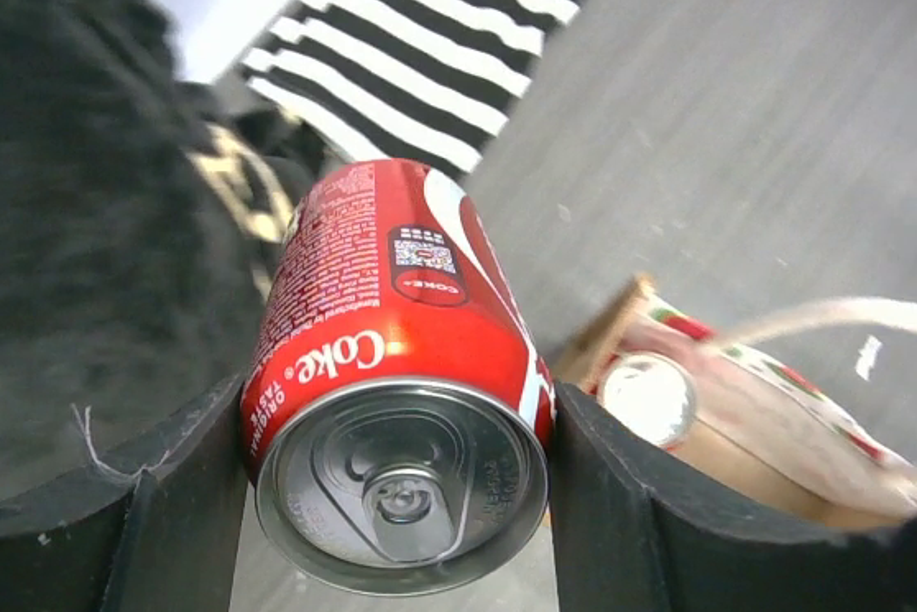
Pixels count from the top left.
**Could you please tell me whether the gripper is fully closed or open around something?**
Open around a can

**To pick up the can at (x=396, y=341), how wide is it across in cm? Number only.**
5.9

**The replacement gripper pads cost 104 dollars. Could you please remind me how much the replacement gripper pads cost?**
The replacement gripper pads cost 104 dollars.

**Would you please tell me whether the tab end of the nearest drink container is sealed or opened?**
Sealed

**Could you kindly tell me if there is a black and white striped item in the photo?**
Yes, there is a black and white striped item near the top.

